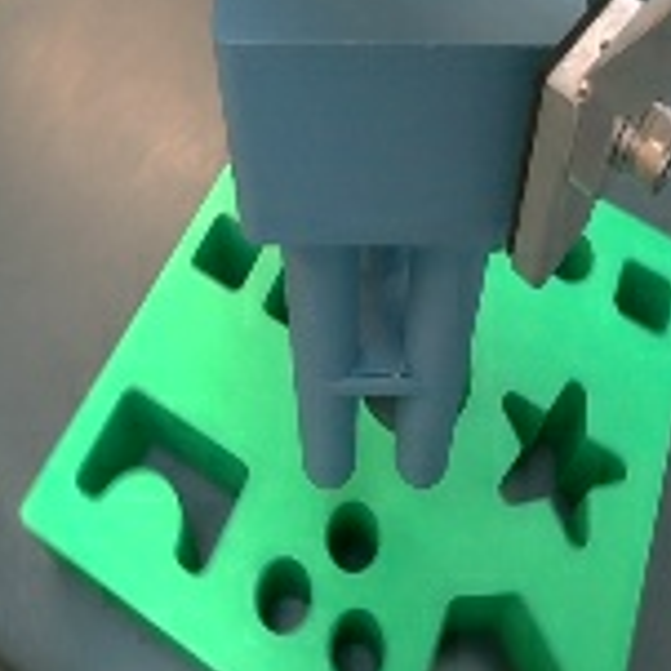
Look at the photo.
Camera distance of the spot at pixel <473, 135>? 12.8cm
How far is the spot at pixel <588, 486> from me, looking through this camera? 32.2cm
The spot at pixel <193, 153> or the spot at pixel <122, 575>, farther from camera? the spot at pixel <193, 153>
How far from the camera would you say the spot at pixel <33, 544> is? 33.1cm
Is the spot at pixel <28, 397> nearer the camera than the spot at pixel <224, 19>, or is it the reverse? the spot at pixel <224, 19>
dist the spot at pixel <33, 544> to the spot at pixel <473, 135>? 27.9cm
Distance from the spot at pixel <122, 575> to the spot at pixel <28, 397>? 11.7cm
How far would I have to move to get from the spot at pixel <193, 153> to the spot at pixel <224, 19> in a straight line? 30.6cm
